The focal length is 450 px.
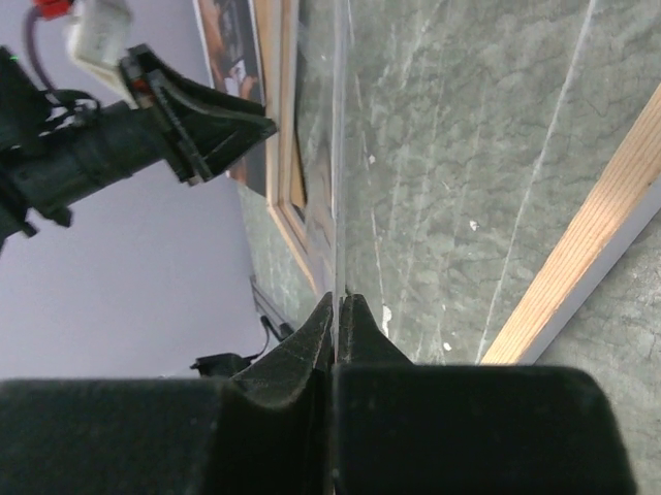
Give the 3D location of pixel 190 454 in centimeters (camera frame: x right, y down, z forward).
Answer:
(-0.9, 1.4, 3.1)

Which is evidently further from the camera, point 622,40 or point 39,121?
point 39,121

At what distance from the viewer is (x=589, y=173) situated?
0.549 ft

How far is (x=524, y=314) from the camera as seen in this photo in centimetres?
21.7

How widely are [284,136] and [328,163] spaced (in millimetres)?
94

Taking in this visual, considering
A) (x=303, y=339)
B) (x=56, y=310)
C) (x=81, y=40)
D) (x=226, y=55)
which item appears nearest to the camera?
(x=303, y=339)

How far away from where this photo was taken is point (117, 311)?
2.599ft

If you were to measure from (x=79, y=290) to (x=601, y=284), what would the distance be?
78.7 cm

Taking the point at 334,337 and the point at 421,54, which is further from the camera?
the point at 421,54

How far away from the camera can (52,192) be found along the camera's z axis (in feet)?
1.201

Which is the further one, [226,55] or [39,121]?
[226,55]

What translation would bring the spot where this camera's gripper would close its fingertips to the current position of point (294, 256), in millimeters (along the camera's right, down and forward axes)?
(-49, -7, 423)

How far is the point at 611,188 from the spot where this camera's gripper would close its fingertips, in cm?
10.8

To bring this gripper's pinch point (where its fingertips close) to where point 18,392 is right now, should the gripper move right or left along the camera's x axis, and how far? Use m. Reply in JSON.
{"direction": "left", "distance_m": 0.028}

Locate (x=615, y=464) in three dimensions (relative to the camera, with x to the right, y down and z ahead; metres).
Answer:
(0.019, 0.014, 0.028)

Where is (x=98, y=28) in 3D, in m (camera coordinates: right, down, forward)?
(-0.156, -0.148, 0.311)

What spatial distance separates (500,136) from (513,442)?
0.200 metres

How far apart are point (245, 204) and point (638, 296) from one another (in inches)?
26.75

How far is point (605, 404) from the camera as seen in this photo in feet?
0.103

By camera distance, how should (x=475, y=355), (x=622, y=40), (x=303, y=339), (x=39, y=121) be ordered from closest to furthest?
(x=303, y=339) < (x=622, y=40) < (x=475, y=355) < (x=39, y=121)

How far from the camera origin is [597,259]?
0.170 m

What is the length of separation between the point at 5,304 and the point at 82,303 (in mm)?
102

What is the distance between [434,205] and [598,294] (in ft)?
0.370

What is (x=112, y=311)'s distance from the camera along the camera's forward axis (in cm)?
78.9

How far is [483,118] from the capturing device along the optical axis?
213mm

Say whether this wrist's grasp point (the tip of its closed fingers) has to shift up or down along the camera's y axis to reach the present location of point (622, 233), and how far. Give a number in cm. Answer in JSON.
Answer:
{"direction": "up", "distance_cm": 2.3}

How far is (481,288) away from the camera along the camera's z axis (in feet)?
0.807
